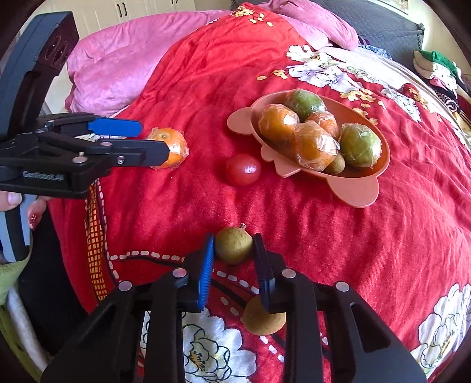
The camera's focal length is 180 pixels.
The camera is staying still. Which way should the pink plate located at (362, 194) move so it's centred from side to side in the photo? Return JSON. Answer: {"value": "left"}
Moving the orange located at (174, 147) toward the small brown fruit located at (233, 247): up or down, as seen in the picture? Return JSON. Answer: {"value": "down"}
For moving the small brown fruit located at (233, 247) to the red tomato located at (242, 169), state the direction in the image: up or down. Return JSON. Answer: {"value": "up"}
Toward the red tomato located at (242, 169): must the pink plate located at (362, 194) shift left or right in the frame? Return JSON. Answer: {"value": "left"}
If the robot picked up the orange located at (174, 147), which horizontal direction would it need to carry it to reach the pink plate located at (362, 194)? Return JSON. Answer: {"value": "right"}
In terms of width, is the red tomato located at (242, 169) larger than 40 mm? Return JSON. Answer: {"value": false}
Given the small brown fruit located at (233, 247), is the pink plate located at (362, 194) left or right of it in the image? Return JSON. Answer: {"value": "right"}
